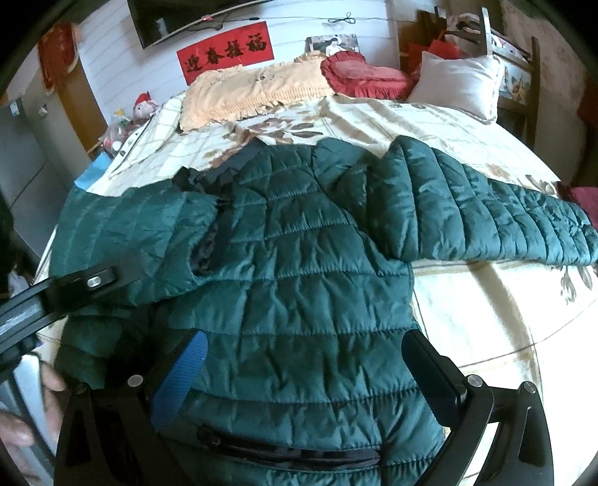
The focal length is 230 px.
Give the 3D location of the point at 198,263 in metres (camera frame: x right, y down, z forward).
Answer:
(-0.090, -0.002, 0.188)

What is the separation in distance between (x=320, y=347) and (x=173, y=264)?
0.139m

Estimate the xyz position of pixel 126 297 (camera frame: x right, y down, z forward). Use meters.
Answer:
(-0.168, 0.030, 0.173)

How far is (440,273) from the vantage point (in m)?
0.186

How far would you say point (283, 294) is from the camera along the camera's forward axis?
0.571ft

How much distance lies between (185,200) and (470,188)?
1.019 ft

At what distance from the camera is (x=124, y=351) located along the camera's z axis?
154 millimetres

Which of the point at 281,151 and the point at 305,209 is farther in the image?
the point at 281,151

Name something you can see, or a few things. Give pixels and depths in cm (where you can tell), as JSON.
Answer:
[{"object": "dark green quilted jacket", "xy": [299, 269], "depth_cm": 18.4}, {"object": "red heart cushion", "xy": [359, 75], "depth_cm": 64.1}, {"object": "peach blanket", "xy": [254, 90], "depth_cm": 70.8}, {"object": "white pillow", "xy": [456, 79]}]

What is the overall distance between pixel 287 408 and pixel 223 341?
0.219ft

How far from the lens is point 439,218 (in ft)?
0.531

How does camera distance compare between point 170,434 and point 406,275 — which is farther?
point 406,275

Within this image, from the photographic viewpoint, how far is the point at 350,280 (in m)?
0.169

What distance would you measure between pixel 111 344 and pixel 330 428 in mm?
209

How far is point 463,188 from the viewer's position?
0.183 metres

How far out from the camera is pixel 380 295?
15.9 centimetres

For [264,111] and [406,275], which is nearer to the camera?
[406,275]

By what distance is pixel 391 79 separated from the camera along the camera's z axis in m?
0.615
